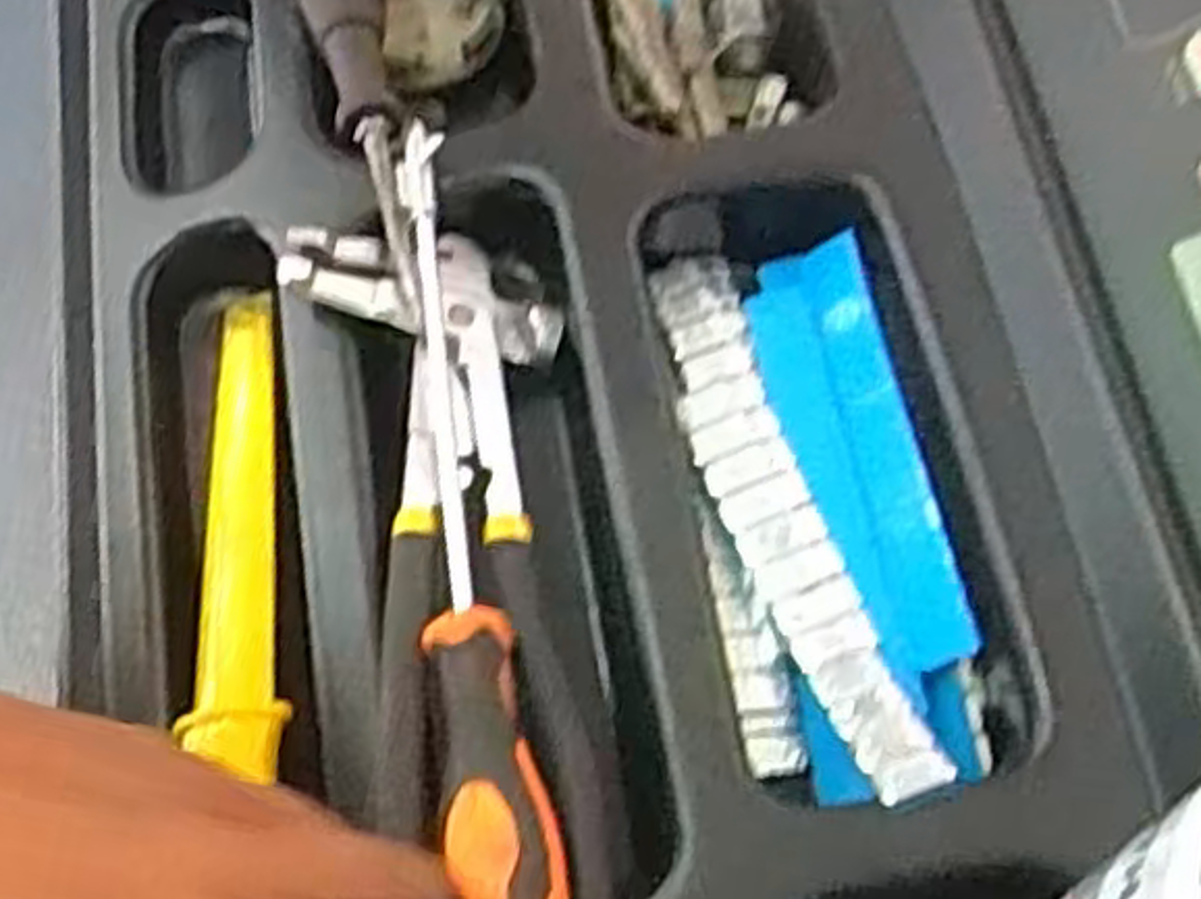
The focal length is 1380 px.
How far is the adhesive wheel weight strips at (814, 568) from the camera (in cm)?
39.6
